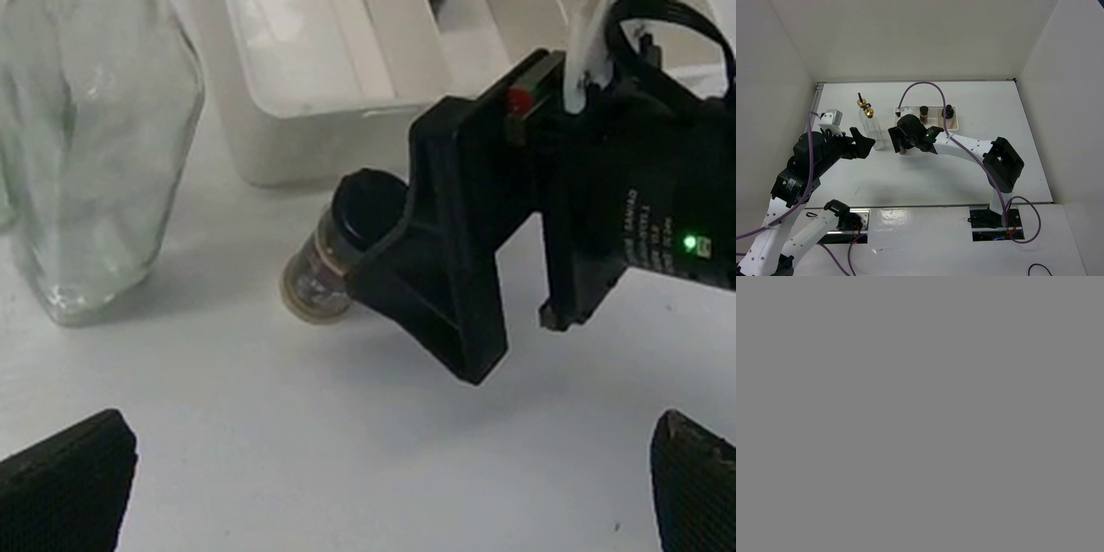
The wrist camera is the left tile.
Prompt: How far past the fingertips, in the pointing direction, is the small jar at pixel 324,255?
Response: 19.8 cm.

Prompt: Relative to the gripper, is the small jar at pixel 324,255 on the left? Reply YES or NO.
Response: YES.

